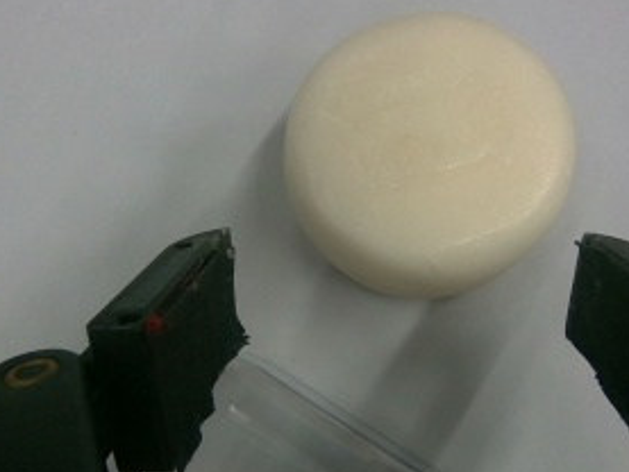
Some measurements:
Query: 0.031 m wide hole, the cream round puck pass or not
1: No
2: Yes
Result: 1
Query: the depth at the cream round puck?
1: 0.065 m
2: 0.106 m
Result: 2
